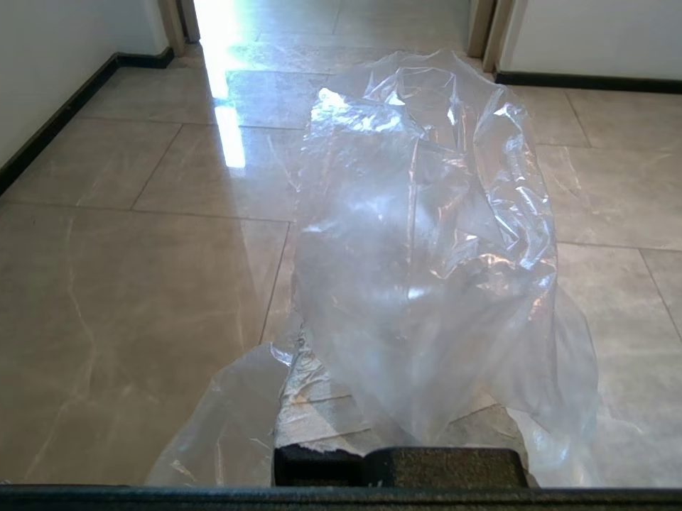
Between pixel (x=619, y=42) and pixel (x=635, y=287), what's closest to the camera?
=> pixel (x=635, y=287)
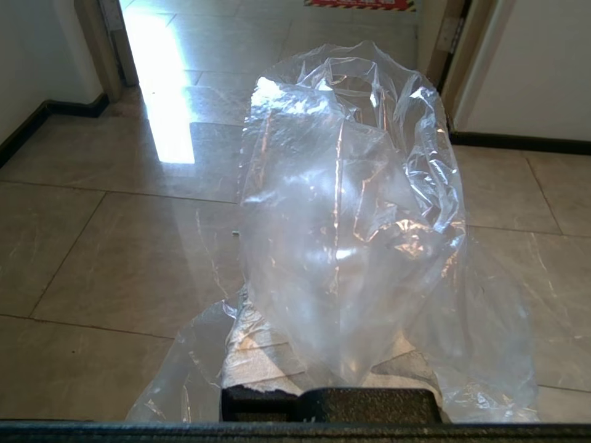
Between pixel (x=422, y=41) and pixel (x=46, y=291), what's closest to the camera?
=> pixel (x=46, y=291)
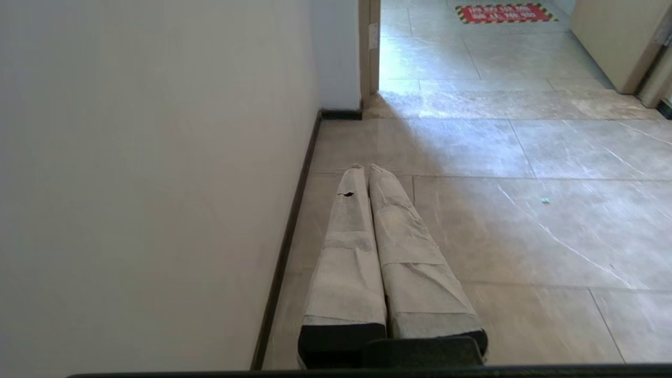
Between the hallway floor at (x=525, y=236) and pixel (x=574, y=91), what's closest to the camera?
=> hallway floor at (x=525, y=236)
